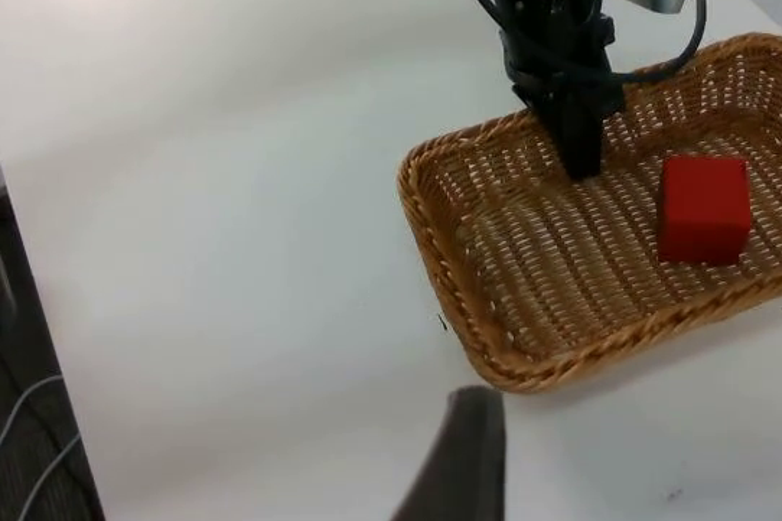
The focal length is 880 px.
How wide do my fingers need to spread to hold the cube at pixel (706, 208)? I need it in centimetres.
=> 6.0 centimetres
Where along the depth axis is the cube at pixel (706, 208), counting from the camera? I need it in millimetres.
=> 592 millimetres
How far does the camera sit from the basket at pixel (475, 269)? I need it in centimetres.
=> 62.6 centimetres
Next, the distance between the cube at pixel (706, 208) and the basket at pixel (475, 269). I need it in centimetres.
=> 16.4 centimetres
